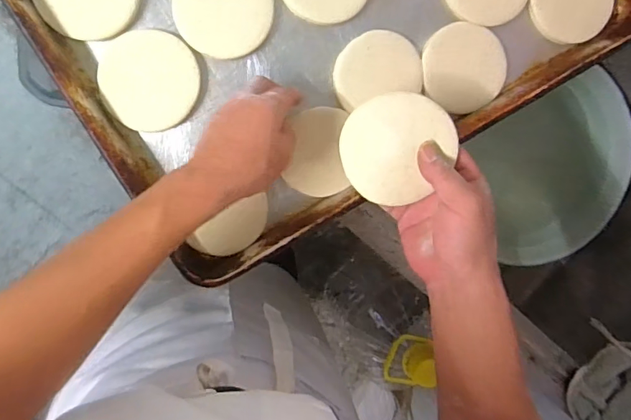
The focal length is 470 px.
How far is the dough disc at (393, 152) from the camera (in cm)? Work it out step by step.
Edges: (339, 148), (459, 148)
Physical size ≈ 10.8 cm
Size in pixels = 459 - 339 = 120 px
Distance = focal length × physical size / size in pixels = 470 × 10.8 / 120 = 42.3 cm
